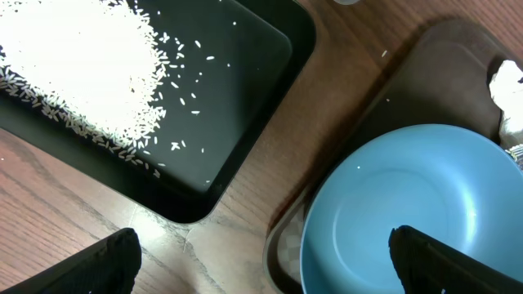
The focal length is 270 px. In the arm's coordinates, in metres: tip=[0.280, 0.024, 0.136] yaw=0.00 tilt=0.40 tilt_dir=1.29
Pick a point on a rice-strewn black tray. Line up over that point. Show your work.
Rice-strewn black tray: at (257, 33)
Going straight down, the gripper lands at: (243, 173)
Gap right in the image ≈ 0.011 m
Gap up in the image ≈ 0.121 m
Image right, in the arm's axes = (cos(yaw), sin(yaw)) = (cos(0.00), sin(0.00)) = (1.000, 0.000)
Image up, in the arm's axes = (-sin(yaw), cos(yaw)) = (0.000, 1.000)
Move = gap right · image right + gap up · image up = 0.011 · (1.000, 0.000) + 0.121 · (0.000, 1.000) = (0.011, 0.121) m
Goal = tip + move = (0.280, 0.024) + (0.011, 0.121) = (0.291, 0.145) m
Distance to move = √(0.011² + 0.121²) = 0.121 m
Lined up before moving (within 0.02 m)? 0.121 ≥ 0.02, so no
